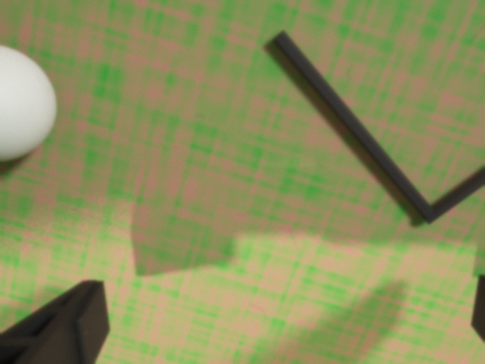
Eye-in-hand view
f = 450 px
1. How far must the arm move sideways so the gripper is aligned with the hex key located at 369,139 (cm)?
right by 2.1 centimeters
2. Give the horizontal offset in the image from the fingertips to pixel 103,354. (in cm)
left by 5.9 centimeters
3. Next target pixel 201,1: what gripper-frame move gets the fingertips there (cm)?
left by 2.3 centimeters, up by 7.4 centimeters, forward by 1.8 centimeters
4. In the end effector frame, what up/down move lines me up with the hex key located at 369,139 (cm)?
up by 4.0 centimeters
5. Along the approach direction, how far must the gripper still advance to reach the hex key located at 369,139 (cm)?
1.5 centimeters
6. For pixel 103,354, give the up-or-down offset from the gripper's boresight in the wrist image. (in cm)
down by 3.5 centimeters
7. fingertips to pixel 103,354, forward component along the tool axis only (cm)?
2.2 centimeters
